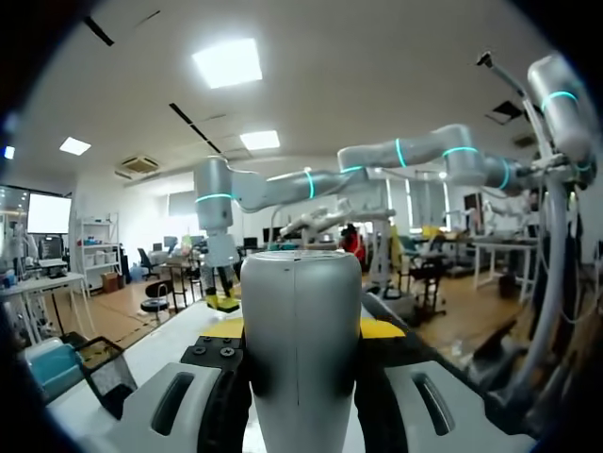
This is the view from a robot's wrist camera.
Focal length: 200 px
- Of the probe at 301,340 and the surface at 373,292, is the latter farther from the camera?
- yep
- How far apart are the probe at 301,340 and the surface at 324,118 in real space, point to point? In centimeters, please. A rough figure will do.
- around 304 centimeters
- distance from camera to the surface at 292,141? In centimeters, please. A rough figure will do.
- around 328 centimeters
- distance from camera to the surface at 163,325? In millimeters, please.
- around 415 millimeters
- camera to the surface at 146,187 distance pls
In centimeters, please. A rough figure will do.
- around 381 centimeters
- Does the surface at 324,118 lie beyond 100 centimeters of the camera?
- yep
